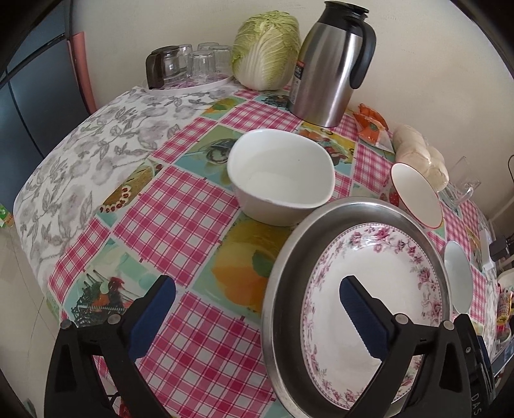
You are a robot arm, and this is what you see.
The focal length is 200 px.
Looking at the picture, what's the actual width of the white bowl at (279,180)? 106 millimeters.
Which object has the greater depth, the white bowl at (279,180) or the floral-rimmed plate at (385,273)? The white bowl.
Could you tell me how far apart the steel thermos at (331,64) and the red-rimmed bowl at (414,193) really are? 262 millimeters.
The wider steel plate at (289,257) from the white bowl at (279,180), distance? 140 millimeters.
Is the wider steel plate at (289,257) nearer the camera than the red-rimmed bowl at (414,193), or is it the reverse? The wider steel plate.
